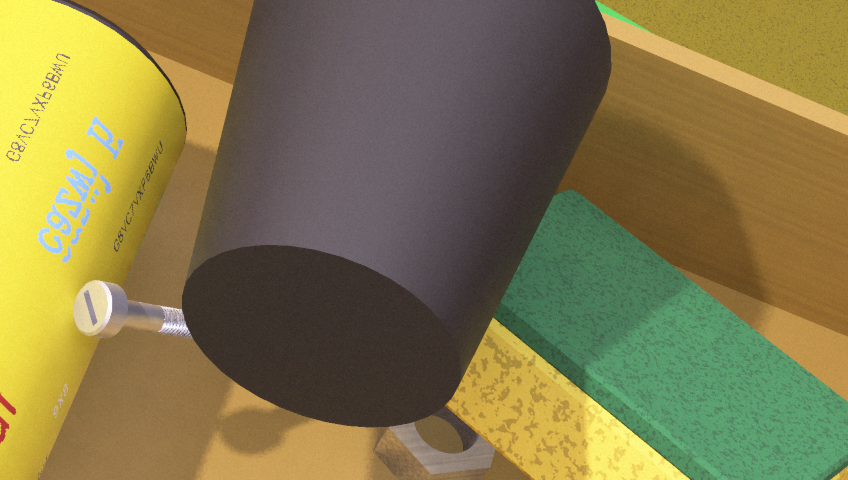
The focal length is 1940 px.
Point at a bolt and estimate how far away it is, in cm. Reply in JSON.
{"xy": [114, 313], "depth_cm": 39.0}
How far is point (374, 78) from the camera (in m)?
0.370
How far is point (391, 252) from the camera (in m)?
0.354
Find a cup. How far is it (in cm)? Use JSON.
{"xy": [383, 192], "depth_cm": 35.8}
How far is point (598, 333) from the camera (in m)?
0.429
